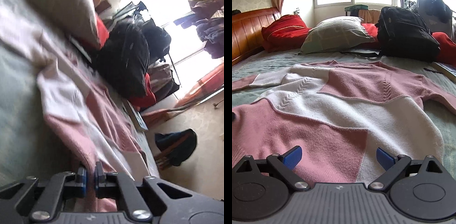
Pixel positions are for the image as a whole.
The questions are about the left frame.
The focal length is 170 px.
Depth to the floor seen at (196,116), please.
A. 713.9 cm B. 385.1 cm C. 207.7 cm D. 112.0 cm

C

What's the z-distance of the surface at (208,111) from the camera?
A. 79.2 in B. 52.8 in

A

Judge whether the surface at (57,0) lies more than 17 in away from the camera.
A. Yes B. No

A

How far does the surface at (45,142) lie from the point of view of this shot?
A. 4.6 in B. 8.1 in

B

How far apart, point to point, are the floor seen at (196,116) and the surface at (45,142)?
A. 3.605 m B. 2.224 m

B

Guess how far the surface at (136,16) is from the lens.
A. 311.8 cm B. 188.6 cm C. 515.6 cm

B

